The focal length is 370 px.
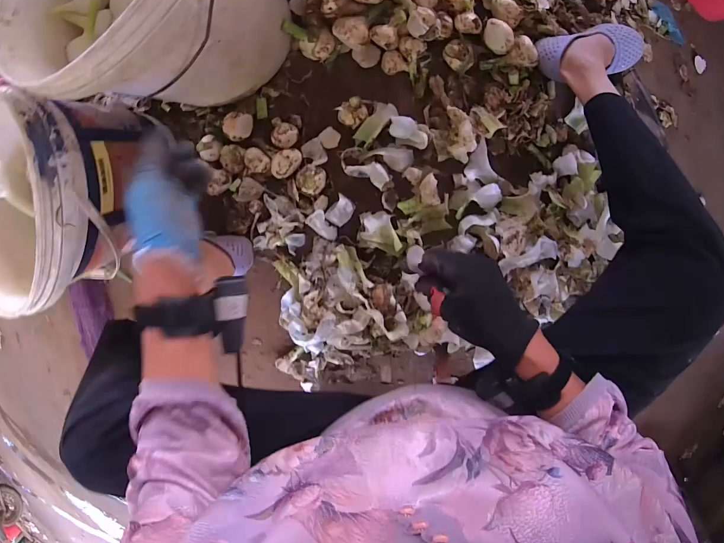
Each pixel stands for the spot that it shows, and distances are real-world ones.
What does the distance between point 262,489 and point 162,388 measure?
4.70 inches

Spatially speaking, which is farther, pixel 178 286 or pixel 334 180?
pixel 334 180

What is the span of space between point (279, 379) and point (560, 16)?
2.914ft

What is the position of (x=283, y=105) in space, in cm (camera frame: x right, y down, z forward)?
(-12.1, -27.2, 54.3)

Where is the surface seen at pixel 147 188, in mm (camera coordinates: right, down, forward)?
(-189, -74, 277)

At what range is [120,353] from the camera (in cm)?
35.4

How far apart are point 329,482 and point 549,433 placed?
18.0 centimetres

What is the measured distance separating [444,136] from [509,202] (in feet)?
0.499

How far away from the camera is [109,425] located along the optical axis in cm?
27.5

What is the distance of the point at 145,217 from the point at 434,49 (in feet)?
1.597

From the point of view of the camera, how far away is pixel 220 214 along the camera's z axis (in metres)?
0.598

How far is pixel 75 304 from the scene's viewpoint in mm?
639

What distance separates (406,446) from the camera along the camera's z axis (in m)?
0.255

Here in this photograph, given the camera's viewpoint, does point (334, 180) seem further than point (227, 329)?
Yes

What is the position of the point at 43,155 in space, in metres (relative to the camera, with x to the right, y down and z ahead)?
(-0.319, -0.118, 0.249)

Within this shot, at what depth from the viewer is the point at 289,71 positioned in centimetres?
52.4

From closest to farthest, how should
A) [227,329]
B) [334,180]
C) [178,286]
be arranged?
1. [178,286]
2. [227,329]
3. [334,180]

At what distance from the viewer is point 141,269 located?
0.267m

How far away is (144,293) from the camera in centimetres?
27.0

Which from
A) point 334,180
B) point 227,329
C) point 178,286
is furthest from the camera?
point 334,180

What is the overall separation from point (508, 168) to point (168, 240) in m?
0.508

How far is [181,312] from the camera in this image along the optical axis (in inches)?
10.93
